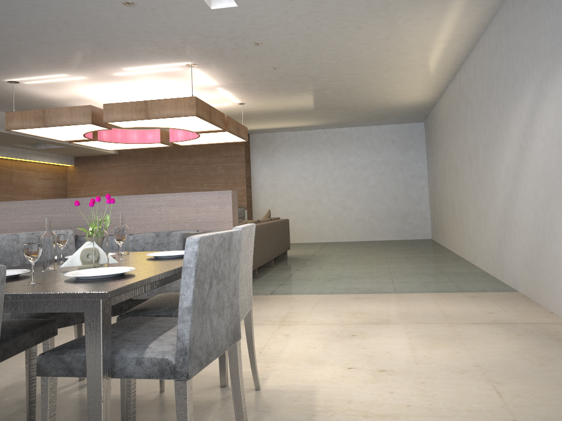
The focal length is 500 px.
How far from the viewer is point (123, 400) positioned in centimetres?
195

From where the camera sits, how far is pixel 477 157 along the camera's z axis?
5.65 m

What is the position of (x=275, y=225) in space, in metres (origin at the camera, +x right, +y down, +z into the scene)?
(-0.08, 0.20, 6.94)

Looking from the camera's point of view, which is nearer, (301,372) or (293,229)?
(301,372)

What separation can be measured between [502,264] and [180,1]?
383cm

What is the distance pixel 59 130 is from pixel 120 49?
182cm

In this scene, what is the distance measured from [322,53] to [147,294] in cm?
314

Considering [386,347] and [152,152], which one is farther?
[152,152]

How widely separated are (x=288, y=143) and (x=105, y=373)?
32.9ft

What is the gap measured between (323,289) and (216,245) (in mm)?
3568

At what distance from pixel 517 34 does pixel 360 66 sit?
7.63ft

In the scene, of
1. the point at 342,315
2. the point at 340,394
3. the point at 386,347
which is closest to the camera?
the point at 340,394

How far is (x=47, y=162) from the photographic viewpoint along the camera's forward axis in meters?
10.6

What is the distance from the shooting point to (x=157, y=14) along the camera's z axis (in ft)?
13.6

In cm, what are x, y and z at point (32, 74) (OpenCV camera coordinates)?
(-292, -160, 578)

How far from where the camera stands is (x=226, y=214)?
15.9 ft

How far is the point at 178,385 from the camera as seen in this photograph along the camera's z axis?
1377 mm

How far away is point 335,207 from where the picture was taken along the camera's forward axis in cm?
1101

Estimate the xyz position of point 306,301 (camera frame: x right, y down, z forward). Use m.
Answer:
(0.22, 0.78, 4.42)

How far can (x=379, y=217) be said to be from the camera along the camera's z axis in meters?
10.8

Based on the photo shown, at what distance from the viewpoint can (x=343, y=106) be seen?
27.8 ft

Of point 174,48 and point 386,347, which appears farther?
point 174,48

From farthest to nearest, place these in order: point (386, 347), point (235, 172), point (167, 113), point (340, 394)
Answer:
point (235, 172), point (167, 113), point (386, 347), point (340, 394)
